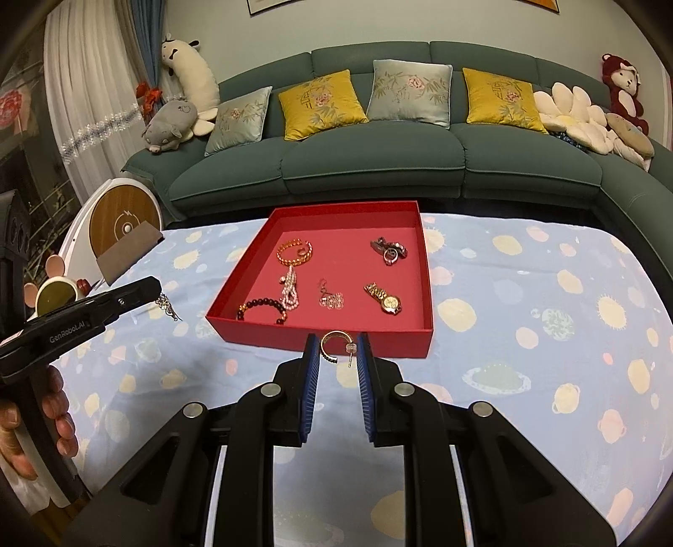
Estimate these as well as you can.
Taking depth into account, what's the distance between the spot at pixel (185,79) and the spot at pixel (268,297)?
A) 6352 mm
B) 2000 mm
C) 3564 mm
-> B)
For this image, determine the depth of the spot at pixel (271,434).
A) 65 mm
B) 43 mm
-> A)
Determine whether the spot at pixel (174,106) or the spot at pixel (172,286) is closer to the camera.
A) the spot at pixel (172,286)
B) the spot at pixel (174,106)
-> A)
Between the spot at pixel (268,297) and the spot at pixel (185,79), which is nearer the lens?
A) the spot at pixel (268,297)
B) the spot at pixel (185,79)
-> A)
